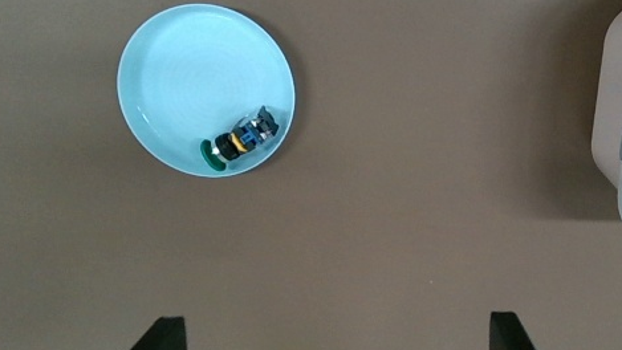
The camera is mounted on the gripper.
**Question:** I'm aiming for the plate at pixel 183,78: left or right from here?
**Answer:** left

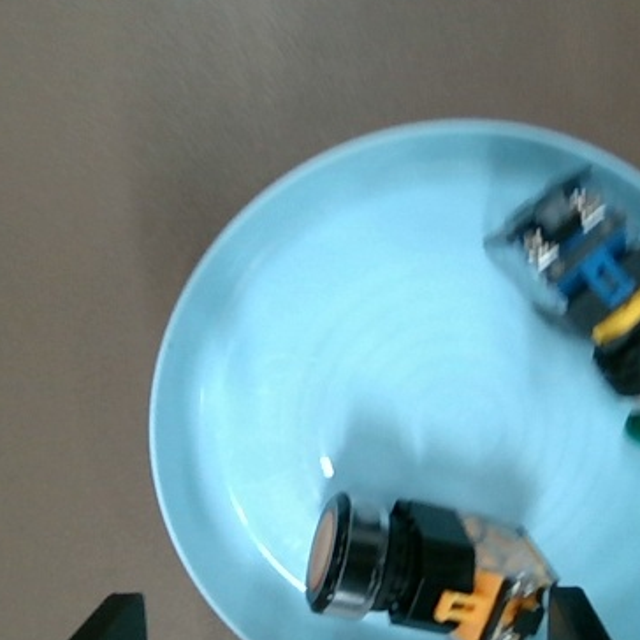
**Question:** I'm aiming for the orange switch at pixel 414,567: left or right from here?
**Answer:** right

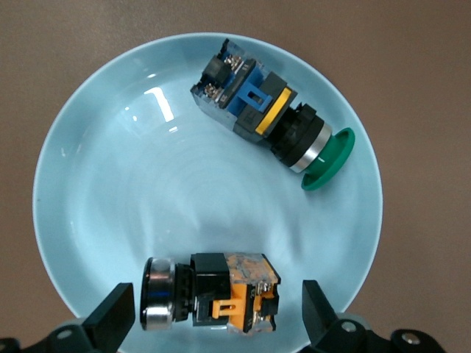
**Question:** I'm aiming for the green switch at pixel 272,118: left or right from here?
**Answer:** right

